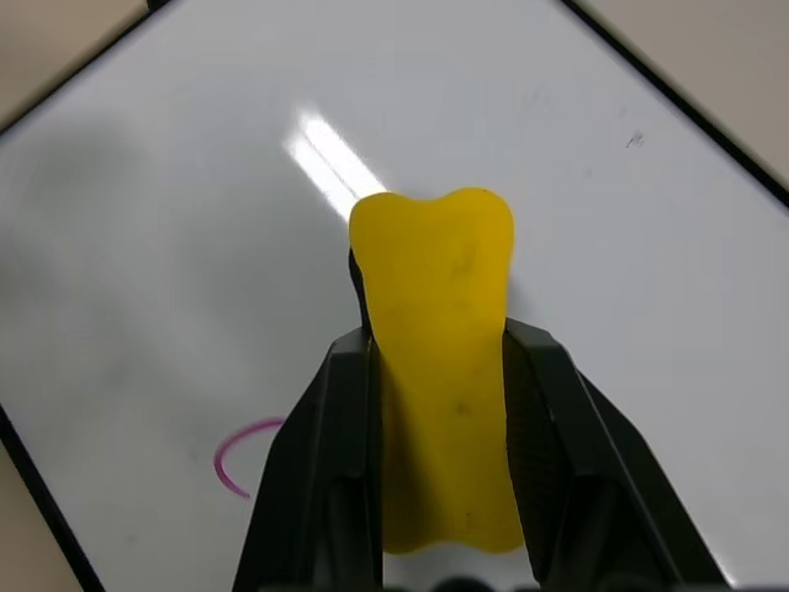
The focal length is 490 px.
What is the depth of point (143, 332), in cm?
13.6
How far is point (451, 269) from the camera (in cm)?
9.6
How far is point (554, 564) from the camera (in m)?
0.07
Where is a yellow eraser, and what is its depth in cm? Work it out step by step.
Pixel: (438, 371)
Edges: (430, 200), (441, 541)
Span in the image = √((441 - 430)² + (541 - 200)²) = 341 px
True span ≈ 6.5 cm
Depth = focal length · true span / span in the image = 490 · 6.5 / 341 = 9.3 cm
